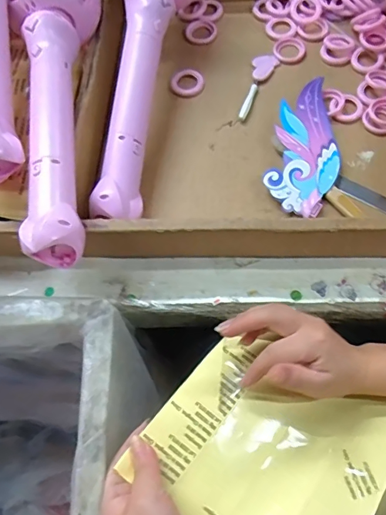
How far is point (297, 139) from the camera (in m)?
0.465
